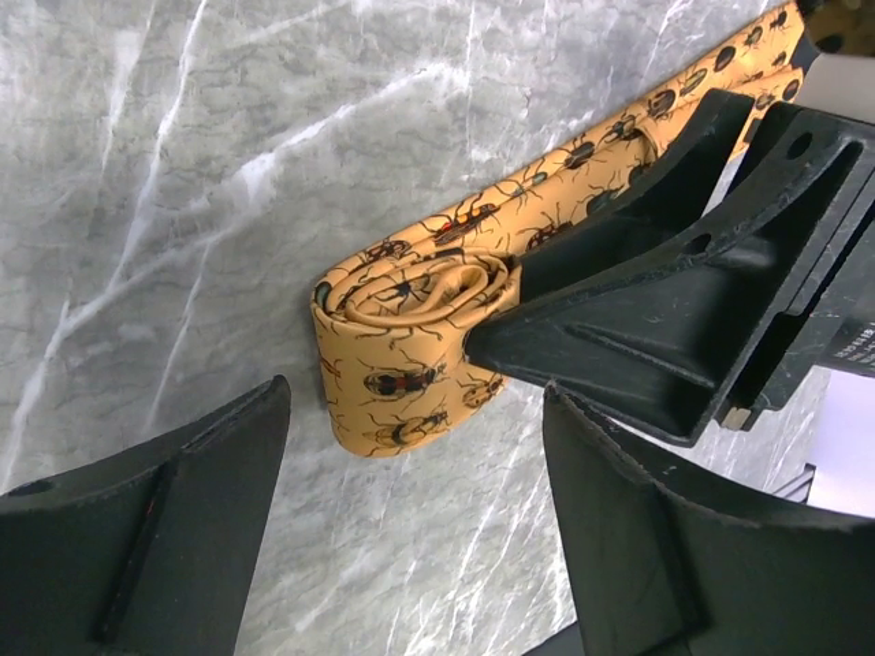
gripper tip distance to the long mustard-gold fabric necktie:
4 cm
